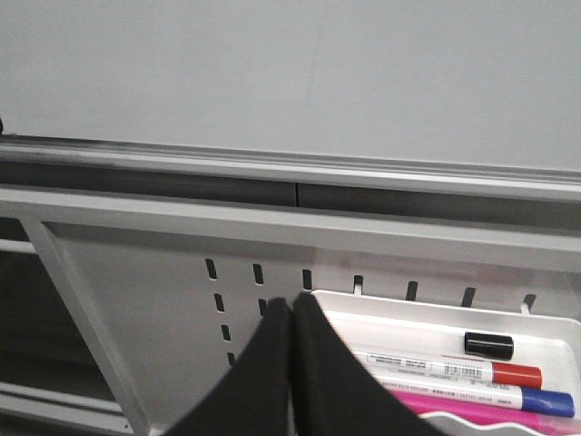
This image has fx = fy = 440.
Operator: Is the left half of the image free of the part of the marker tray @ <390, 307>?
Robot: yes
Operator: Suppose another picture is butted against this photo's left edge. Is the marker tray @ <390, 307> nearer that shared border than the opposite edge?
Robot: no
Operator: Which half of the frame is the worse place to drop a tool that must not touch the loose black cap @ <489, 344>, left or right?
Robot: right
